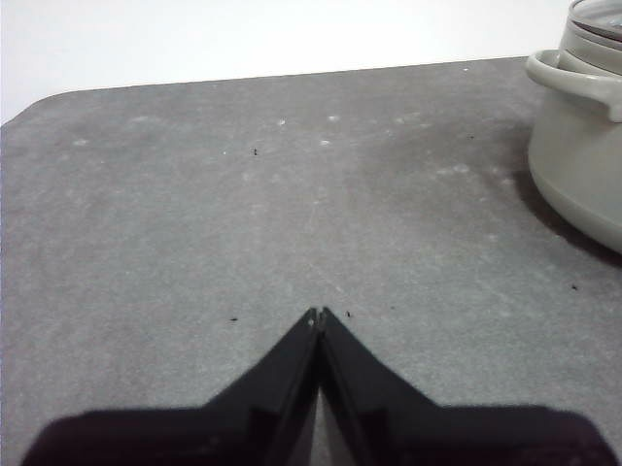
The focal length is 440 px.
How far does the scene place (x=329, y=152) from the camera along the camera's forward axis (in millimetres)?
461

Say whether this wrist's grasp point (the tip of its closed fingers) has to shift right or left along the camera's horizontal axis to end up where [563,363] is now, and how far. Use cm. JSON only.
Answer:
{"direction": "right", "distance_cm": 13.0}

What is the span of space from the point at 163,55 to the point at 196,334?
547mm

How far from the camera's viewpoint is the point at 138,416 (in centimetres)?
5.6

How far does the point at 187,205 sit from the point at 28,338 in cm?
16.0

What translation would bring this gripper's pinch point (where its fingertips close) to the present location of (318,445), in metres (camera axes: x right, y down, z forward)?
(-0.001, 0.069, 0.084)

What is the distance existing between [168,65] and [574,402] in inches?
26.54

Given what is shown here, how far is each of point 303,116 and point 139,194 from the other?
231mm

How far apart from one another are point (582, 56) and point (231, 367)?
285 millimetres

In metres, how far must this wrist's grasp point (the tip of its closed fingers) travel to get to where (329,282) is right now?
0.174

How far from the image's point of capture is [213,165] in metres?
0.450

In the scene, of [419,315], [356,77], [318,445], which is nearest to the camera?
[318,445]

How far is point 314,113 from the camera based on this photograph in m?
0.556

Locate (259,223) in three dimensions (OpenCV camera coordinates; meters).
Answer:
(-0.048, -0.008, 0.359)

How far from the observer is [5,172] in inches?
18.10

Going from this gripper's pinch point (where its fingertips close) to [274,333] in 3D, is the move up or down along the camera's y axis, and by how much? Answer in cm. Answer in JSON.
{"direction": "down", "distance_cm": 3.0}

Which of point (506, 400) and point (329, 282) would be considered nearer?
point (506, 400)

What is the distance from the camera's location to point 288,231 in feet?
1.141

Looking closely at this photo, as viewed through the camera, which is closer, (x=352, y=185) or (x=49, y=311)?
(x=49, y=311)

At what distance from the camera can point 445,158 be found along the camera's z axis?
1.436 ft

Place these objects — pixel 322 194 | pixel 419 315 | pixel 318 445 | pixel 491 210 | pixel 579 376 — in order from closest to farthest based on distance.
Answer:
pixel 318 445 → pixel 579 376 → pixel 419 315 → pixel 491 210 → pixel 322 194

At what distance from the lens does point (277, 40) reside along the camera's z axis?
0.675m

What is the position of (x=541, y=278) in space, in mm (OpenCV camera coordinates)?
(147, 29, 292)

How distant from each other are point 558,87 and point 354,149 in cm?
23.0

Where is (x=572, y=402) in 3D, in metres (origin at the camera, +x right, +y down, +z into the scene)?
(0.126, 0.083, 0.219)

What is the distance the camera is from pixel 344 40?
0.684m

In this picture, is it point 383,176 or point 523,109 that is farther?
point 523,109
